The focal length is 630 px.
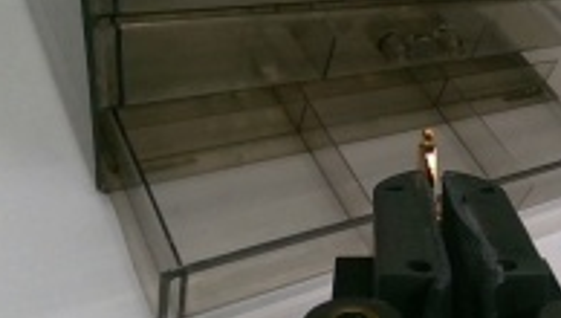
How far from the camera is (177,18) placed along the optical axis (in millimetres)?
191

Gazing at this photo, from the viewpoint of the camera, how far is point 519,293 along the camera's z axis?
0.250 feet

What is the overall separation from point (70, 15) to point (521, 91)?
0.21 meters

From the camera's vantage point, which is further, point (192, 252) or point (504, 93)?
point (504, 93)

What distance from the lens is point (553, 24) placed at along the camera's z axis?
0.870 ft

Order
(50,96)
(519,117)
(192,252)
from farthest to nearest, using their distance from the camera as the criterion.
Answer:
(519,117) > (50,96) > (192,252)

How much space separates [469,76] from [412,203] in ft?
0.64

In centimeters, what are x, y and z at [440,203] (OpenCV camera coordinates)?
(2.8, 0.8, 10.5)

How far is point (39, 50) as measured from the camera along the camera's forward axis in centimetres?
27.6

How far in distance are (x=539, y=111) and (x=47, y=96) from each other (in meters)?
0.22

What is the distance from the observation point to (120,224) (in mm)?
222

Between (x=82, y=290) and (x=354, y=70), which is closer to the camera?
(x=82, y=290)

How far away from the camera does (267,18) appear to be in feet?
0.67

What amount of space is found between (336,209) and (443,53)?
0.238 ft

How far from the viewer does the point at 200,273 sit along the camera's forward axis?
0.18m

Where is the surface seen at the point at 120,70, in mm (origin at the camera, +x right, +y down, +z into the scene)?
(-45, -25, 197)

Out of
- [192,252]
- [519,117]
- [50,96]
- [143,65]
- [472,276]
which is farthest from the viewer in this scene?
[519,117]

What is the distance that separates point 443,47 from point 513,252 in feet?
0.55

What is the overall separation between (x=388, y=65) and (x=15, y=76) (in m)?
0.14

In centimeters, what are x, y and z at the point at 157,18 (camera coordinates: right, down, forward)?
(-3.3, -3.9, 19.0)

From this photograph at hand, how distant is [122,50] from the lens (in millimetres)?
192

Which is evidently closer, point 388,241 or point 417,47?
point 388,241

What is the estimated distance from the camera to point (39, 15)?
0.27m
